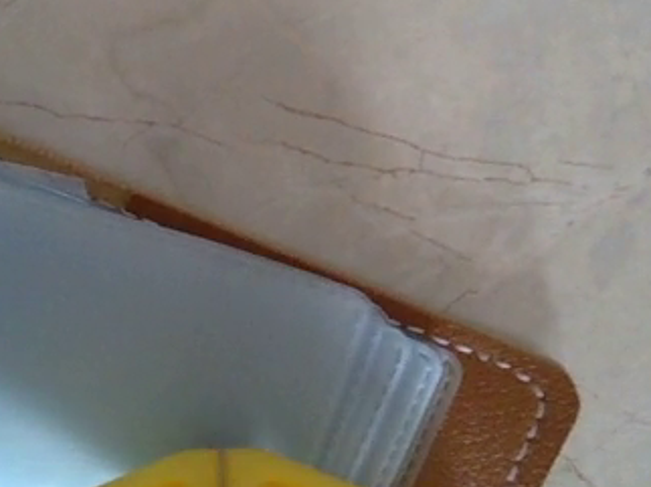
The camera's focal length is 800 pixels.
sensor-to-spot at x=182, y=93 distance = 0.091 metres
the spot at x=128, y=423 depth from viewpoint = 0.094 metres
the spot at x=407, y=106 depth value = 0.094 metres
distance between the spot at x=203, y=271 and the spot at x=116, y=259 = 0.010 metres
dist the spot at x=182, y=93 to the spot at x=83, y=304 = 0.027 metres
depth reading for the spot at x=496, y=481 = 0.103 metres
